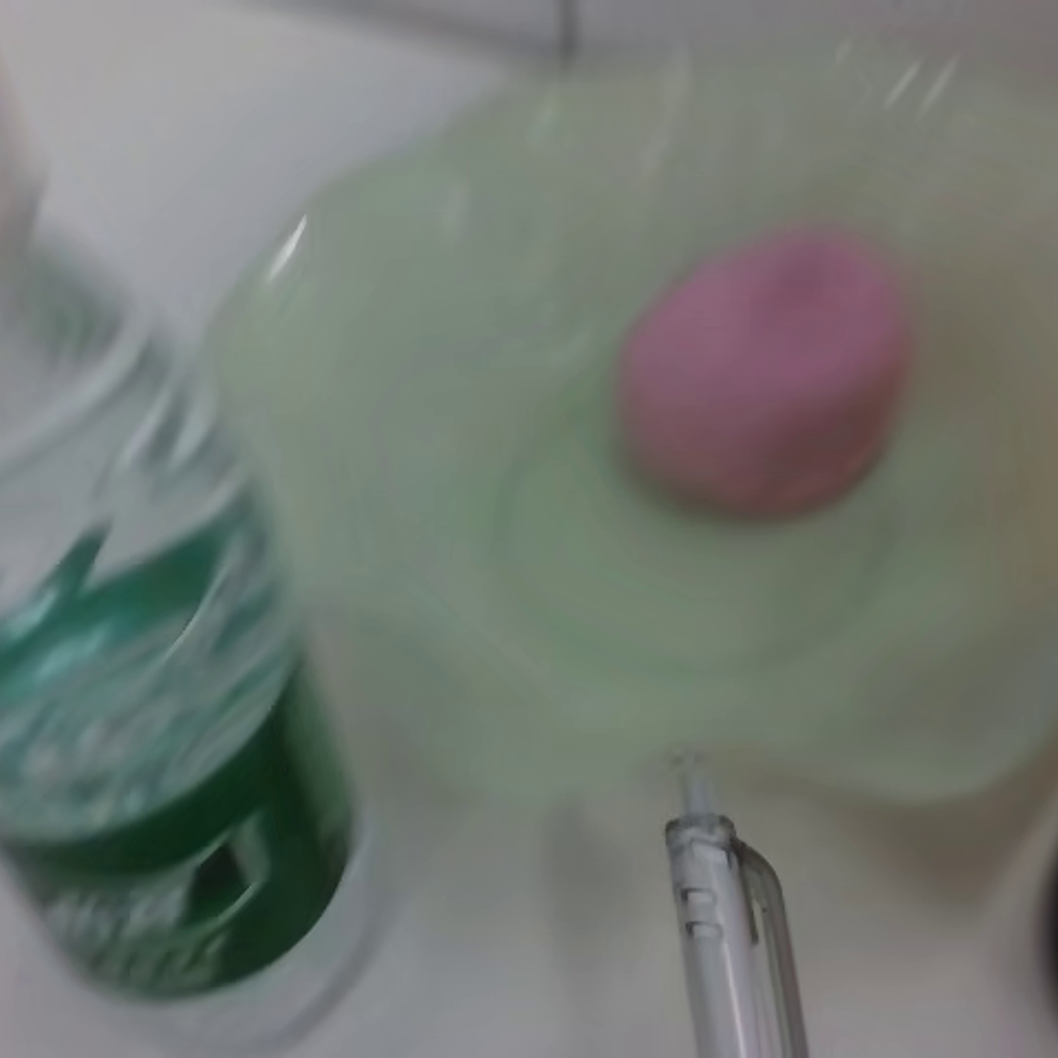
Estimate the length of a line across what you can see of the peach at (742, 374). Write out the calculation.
Physical size ≈ 6.2 cm
Opposite edges: (618, 374), (909, 374)
Apparent size = 909 − 618 = 291 px
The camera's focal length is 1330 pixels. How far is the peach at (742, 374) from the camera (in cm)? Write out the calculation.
Depth = focal length × physical size ÷ apparent size = 1330 × 6.2 ÷ 291 = 28.3 cm
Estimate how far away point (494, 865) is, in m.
0.255
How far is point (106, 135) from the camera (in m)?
0.442
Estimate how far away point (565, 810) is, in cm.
26.0
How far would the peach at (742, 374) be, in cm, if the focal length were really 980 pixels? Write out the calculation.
Depth = focal length × physical size ÷ apparent size = 980 × 6.2 ÷ 291 = 20.9 cm
